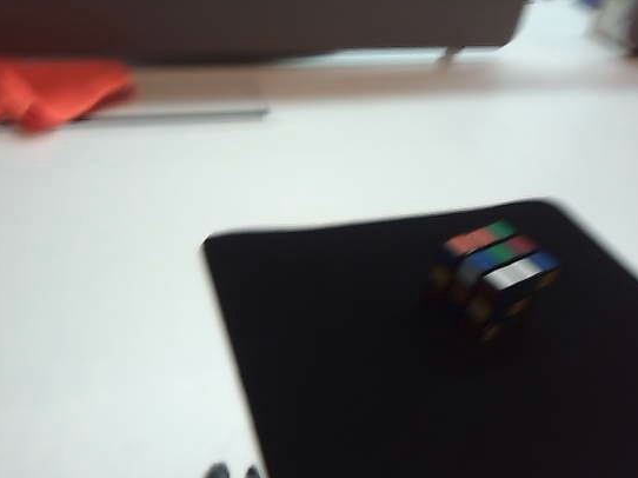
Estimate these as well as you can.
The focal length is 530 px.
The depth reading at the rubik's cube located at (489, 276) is 359 mm.
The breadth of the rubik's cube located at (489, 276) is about 73 mm.
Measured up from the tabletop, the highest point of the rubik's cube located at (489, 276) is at 61 mm.
